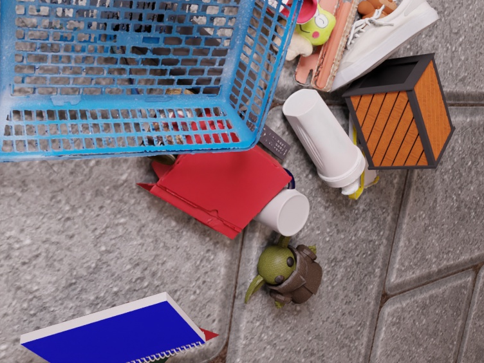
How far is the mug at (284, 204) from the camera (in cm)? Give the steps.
Edge pixels: (292, 175), (255, 219)
Physical size parallel to the image plane ≈ 10.3 cm
Size in the image = √((292 − 255)² + (219 − 175)²) = 57 px
Focal length ≈ 590 px
Depth = focal length × physical size / size in the image = 590 × 10.3 / 57 = 106.6 cm
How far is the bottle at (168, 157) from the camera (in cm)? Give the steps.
Edge pixels: (181, 88), (160, 163)
Physical size parallel to the image plane ≈ 11.4 cm
Size in the image = √((181 − 160)² + (163 − 88)²) = 78 px
Depth = focal length × physical size / size in the image = 590 × 11.4 / 78 = 86.2 cm
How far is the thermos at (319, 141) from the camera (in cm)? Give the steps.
Edge pixels: (290, 95), (358, 187)
Physical size parallel to the image plane ≈ 21.6 cm
Size in the image = √((358 − 290)² + (187 − 95)²) = 114 px
Depth = focal length × physical size / size in the image = 590 × 21.6 / 114 = 111.8 cm
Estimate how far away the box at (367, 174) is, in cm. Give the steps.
Edge pixels: (349, 115), (348, 198)
Physical size parallel to the image plane ≈ 17.6 cm
Size in the image = √((349 − 348)² + (198 − 115)²) = 83 px
Depth = focal length × physical size / size in the image = 590 × 17.6 / 83 = 125.1 cm
